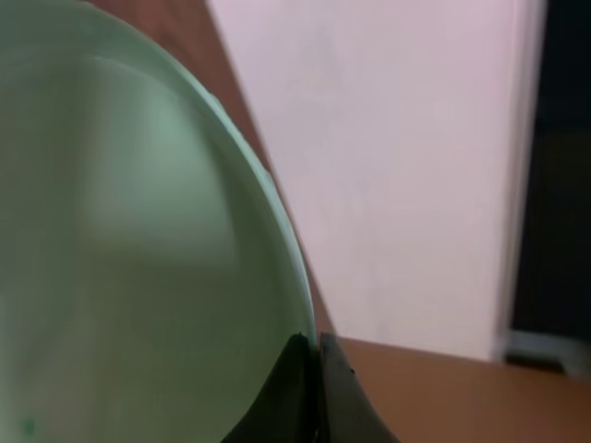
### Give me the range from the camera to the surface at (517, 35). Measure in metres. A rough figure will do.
about 0.40 metres

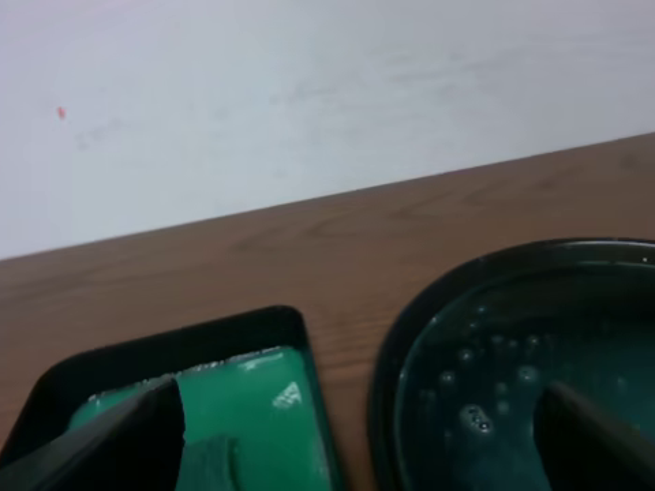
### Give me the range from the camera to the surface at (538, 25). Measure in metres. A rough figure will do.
about 0.56 metres

